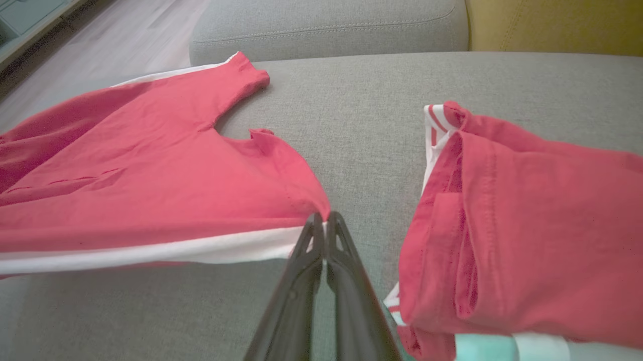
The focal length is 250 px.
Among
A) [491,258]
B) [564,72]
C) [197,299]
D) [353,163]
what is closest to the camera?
[491,258]

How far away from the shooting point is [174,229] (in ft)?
0.54

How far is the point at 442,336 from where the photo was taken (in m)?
0.12

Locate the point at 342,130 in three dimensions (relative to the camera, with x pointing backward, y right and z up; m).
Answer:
(-0.223, 0.018, 0.063)

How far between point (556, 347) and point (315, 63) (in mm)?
329

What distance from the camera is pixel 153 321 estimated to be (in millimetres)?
171

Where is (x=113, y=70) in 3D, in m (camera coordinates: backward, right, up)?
(-1.250, -1.093, 0.681)

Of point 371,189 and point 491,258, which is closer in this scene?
point 491,258

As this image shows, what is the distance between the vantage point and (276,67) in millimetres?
314

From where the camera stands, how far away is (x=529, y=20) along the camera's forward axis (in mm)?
316

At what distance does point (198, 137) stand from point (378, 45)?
0.35m

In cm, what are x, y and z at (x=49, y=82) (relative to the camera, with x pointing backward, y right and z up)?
(-135.9, -160.6, 69.4)

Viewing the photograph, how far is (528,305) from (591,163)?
8.7 cm

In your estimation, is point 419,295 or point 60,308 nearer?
point 419,295

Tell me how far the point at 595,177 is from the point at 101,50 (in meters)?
2.17

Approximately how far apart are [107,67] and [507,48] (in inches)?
70.29

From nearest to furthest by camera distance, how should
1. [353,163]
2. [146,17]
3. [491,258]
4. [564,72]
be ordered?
[491,258], [353,163], [564,72], [146,17]

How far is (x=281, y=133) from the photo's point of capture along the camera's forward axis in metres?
0.23

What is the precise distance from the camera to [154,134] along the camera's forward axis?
24.9 cm

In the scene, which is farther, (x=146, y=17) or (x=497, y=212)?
(x=146, y=17)

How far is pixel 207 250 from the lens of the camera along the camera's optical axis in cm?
14.5

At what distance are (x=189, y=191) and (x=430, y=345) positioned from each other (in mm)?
187

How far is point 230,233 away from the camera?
0.16 m
